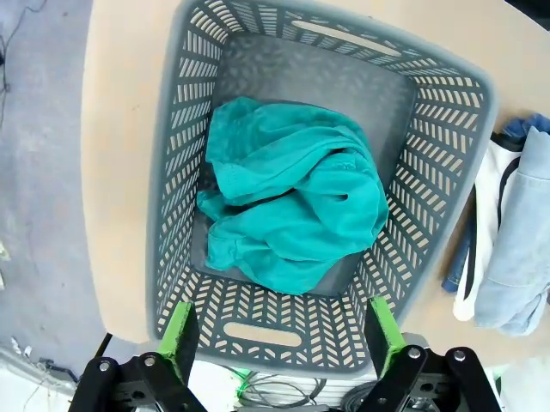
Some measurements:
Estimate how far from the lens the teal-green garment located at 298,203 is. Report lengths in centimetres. 27.5 centimetres.
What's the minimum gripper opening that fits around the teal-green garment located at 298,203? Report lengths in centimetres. 13.9 centimetres.
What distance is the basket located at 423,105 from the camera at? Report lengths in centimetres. 26.9 centimetres.
